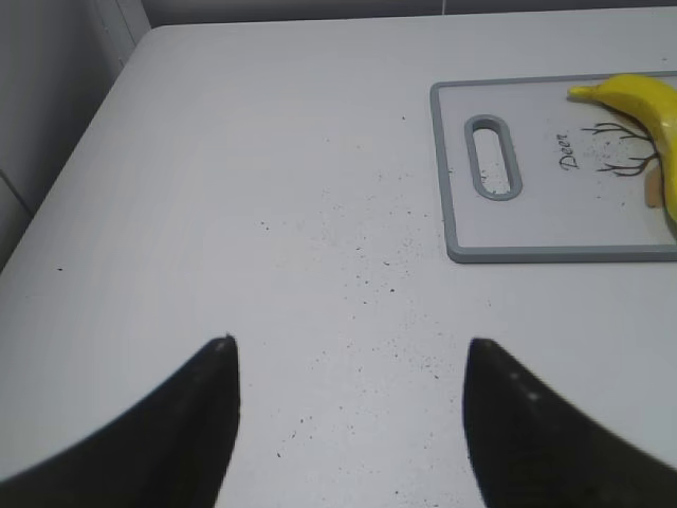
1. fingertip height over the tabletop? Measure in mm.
The drop is 219 mm.
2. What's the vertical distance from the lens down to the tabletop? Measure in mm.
The camera is at 333 mm.
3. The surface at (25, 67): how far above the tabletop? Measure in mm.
It's 62 mm up.
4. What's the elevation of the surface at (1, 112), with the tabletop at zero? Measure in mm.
It's 55 mm up.
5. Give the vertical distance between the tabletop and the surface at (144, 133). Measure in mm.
It's 0 mm up.
